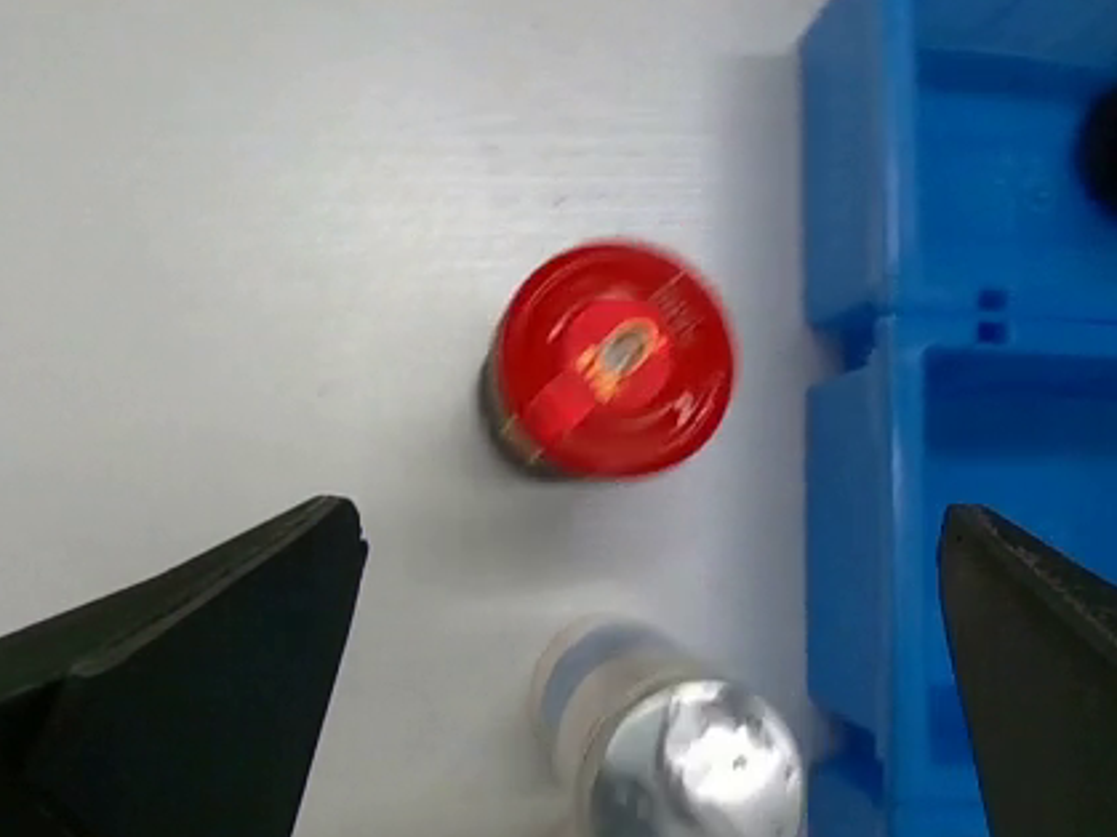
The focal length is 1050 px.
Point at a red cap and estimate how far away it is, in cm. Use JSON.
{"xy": [614, 363], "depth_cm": 27.9}
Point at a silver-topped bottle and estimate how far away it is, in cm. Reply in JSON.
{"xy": [681, 763], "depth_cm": 26.4}
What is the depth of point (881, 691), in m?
0.328
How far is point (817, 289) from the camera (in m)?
0.420
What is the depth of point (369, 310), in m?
0.398
